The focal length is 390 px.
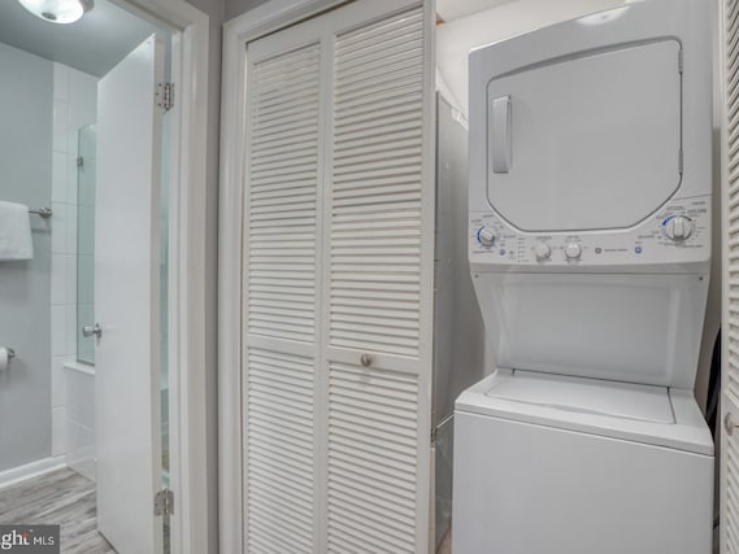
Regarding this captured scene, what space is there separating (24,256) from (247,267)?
1804 millimetres

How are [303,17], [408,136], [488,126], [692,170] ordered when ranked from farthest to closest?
[303,17] → [408,136] → [488,126] → [692,170]

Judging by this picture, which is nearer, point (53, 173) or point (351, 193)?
point (351, 193)

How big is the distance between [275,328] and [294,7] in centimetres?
117

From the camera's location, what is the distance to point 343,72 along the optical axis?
134cm

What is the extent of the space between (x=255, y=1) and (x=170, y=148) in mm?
664

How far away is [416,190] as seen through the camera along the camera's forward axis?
47.1 inches

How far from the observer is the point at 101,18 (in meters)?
2.05

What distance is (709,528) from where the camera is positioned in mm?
715

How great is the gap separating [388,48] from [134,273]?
134 centimetres

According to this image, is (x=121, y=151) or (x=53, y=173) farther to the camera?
(x=53, y=173)

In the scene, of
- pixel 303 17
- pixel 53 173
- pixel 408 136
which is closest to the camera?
pixel 408 136

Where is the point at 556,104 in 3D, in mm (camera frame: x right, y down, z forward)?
(454, -418, 931)

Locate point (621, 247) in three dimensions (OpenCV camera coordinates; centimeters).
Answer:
(56, -7, 85)

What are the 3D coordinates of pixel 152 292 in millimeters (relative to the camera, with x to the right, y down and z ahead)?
(-861, 62, 1603)

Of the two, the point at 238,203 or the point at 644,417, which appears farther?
the point at 238,203

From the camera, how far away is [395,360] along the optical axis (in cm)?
123

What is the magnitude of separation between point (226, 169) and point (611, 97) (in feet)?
4.45

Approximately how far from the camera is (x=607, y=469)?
801mm

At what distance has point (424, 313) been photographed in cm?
118

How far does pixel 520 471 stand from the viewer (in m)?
0.90

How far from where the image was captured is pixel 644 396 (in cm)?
96

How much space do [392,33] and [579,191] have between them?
0.79 meters
